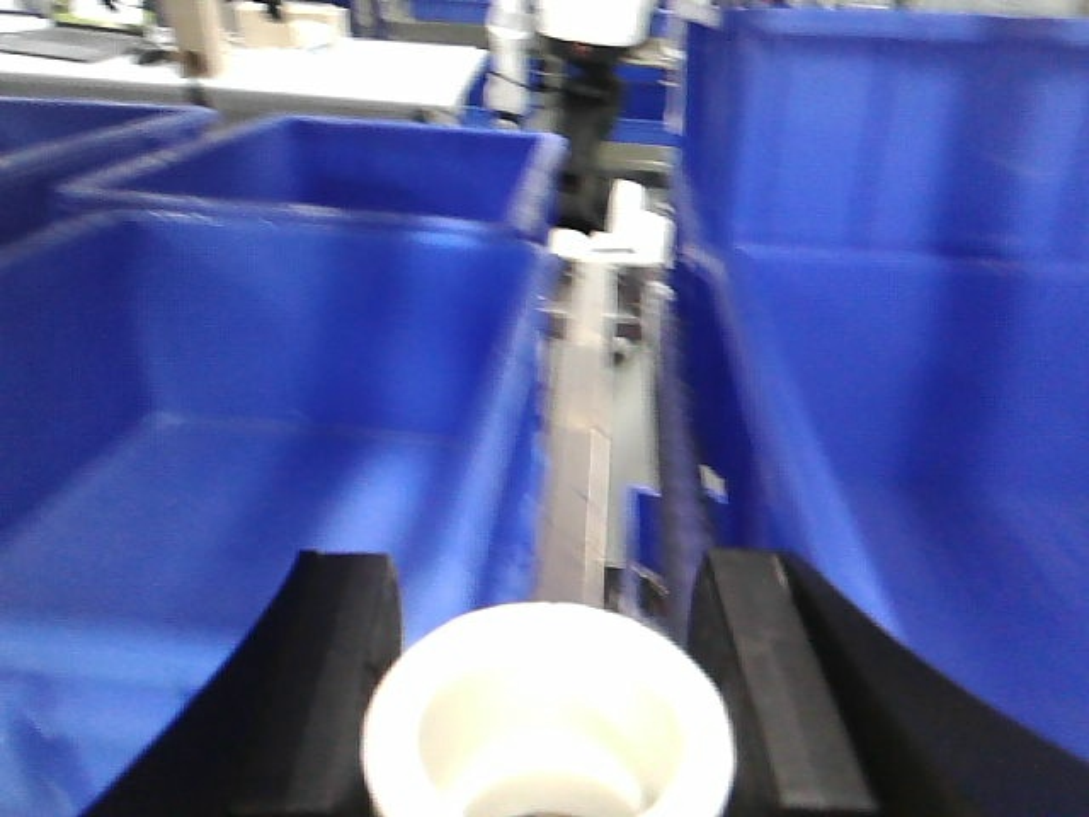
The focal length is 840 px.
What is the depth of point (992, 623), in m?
0.491
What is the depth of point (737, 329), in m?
0.443
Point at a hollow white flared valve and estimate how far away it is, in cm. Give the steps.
Position in the image: (548, 725)
Edges: (368, 709), (725, 709)
Size in pixels = 725 − 368 = 357 px
Physical size ≈ 3.6 cm
Depth = focal length × physical size ÷ size in pixels = 840 × 3.6 ÷ 357 = 8.5 cm
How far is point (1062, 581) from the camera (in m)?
0.523
